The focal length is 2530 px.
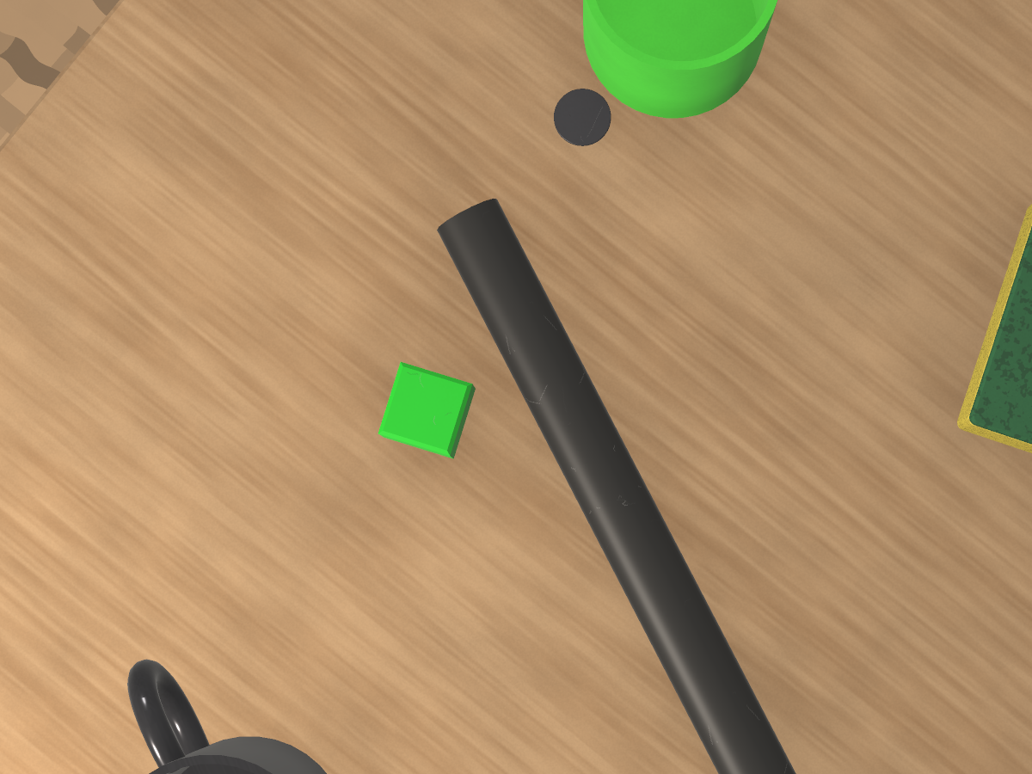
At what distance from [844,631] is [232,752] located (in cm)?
23.3

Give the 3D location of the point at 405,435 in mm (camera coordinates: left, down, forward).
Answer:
(40, 18, 915)

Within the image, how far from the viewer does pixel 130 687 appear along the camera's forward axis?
2.835 feet

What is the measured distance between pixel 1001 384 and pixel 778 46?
15.5cm

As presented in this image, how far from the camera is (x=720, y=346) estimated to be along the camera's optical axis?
3.089 ft

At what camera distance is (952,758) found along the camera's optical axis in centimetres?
92.8

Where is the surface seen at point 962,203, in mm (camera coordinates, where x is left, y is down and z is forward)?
(-167, -68, 943)

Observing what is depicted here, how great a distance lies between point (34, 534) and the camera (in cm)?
94.4

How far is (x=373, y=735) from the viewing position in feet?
3.067

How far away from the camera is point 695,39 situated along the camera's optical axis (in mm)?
946

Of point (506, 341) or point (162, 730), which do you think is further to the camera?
point (506, 341)

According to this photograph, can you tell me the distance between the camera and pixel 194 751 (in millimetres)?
907

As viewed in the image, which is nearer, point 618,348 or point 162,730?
point 162,730

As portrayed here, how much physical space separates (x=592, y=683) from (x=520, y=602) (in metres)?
0.040

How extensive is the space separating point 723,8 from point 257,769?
1.091ft

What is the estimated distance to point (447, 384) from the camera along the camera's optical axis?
916 millimetres

